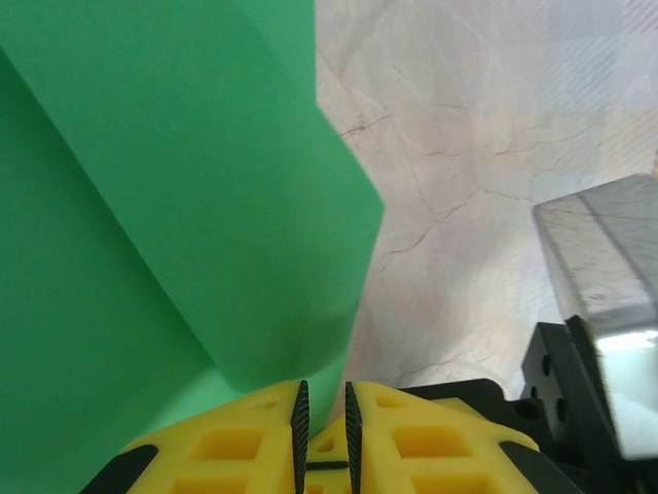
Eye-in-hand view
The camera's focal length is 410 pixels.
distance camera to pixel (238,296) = 10 cm
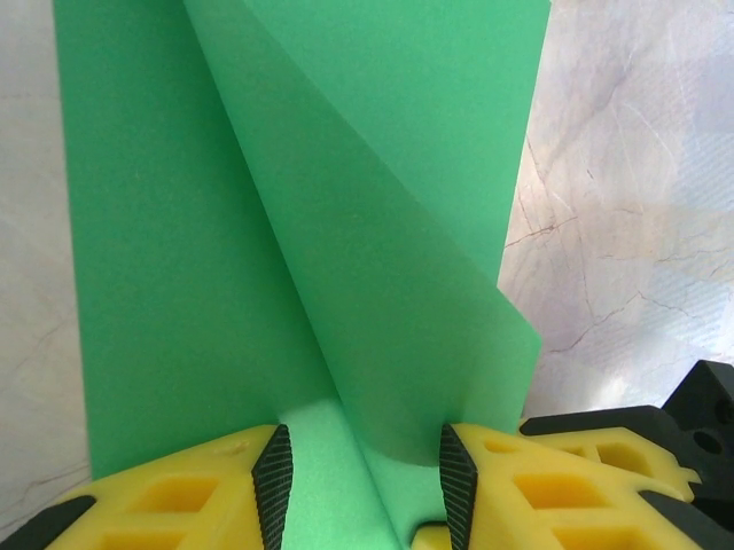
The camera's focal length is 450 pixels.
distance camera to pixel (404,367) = 9 cm
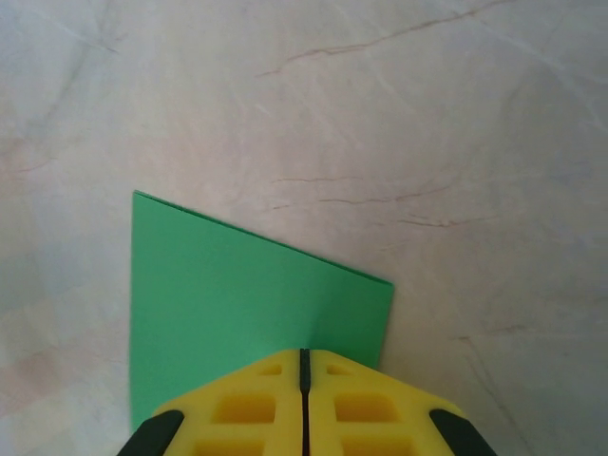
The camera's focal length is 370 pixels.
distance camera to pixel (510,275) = 7 cm
